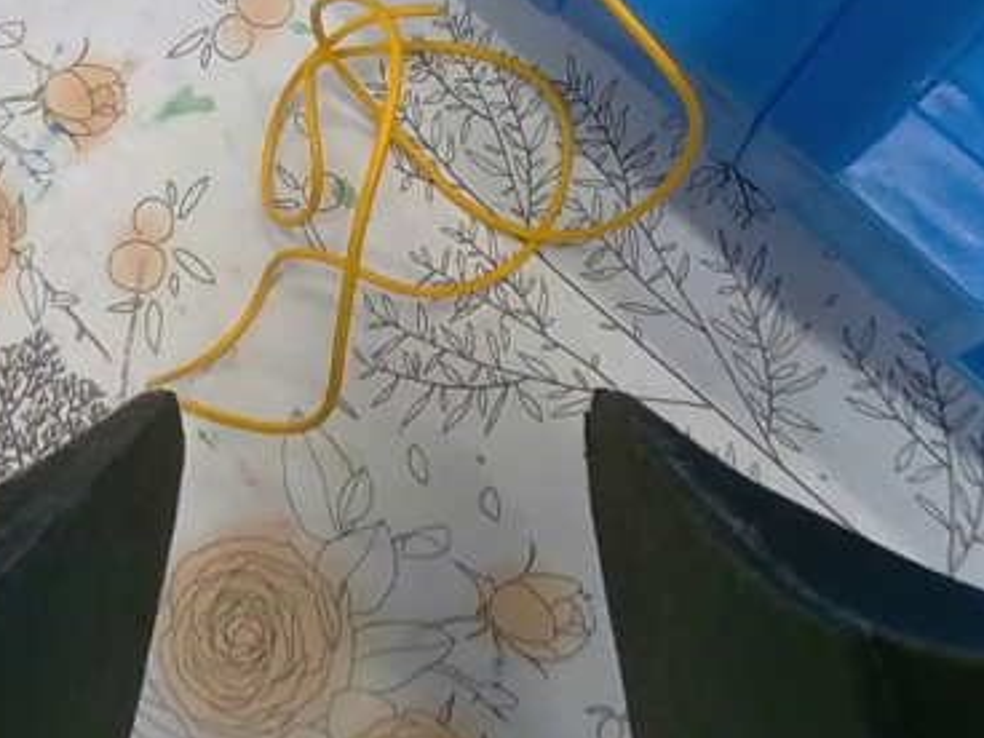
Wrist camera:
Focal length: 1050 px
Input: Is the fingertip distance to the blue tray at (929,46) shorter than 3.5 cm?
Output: No
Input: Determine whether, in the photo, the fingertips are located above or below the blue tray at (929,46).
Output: Below
